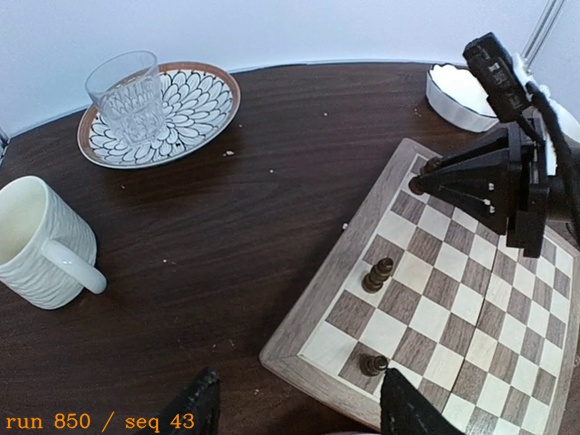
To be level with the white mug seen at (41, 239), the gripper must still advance 9.0 centimetres.
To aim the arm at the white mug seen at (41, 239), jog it 19.8 centimetres to the left and 0.5 centimetres up.
